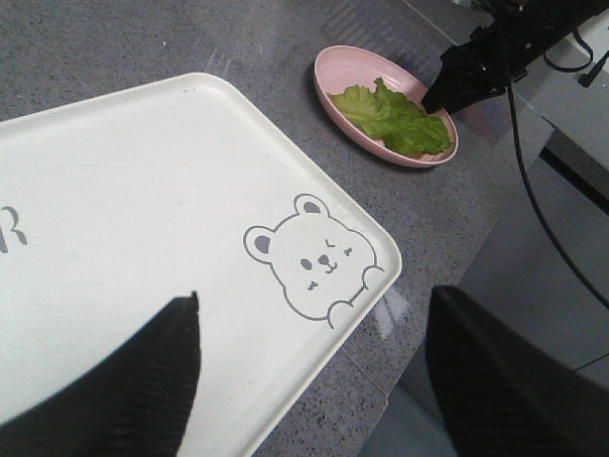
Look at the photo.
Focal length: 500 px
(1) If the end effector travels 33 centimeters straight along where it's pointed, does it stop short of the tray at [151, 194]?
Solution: Nope.
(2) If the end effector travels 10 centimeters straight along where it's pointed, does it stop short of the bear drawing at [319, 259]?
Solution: Yep.
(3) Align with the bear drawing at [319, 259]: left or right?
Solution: right
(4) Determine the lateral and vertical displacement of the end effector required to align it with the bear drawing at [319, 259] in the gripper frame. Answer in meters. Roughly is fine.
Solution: right: 0.01, down: 0.12
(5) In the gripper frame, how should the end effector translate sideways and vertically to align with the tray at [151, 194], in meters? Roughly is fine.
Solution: left: 0.11, down: 0.06
